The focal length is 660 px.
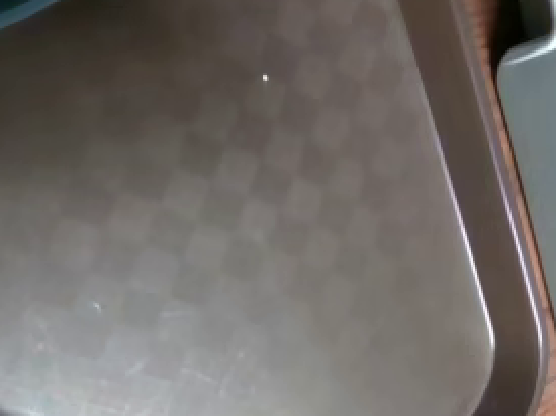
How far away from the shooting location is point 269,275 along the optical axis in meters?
0.212

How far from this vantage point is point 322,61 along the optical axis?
215mm

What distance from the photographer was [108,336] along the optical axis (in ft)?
0.632

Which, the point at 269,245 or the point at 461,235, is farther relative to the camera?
the point at 461,235

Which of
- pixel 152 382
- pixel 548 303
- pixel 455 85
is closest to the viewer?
pixel 152 382

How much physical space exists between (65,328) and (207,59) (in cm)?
8.9

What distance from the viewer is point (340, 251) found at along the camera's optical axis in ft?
0.728

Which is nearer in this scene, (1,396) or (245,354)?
(1,396)

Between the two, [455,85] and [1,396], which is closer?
[1,396]

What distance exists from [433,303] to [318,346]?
1.92 inches

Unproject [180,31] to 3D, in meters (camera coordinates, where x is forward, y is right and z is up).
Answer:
(0.197, -0.028, 0.051)

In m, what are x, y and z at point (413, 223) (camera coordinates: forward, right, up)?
(0.233, 0.048, -0.006)

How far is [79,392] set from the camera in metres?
0.190

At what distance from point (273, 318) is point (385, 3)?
0.361ft

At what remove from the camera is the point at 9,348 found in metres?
0.182

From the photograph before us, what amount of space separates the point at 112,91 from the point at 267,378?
10.2 cm

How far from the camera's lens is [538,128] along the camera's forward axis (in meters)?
0.236

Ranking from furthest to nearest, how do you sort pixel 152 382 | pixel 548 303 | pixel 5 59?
pixel 548 303 > pixel 152 382 > pixel 5 59

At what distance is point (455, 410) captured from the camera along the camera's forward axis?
0.247 metres

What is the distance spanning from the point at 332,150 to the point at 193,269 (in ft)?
0.198

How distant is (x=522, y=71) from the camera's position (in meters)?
0.233

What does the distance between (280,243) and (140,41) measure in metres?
0.074

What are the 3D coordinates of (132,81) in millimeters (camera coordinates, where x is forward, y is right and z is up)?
(192, -41, 35)
